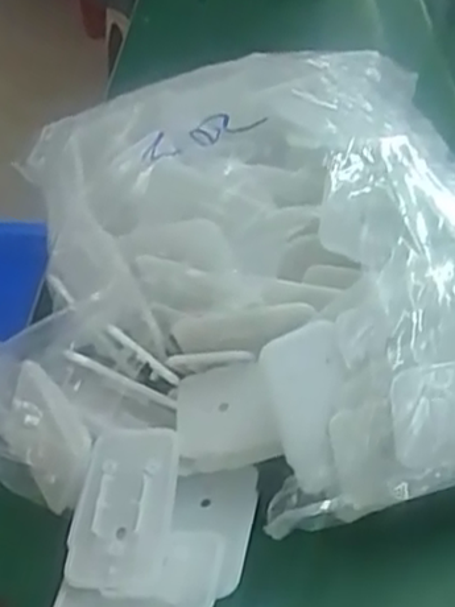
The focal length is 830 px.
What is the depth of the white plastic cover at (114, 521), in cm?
36.0
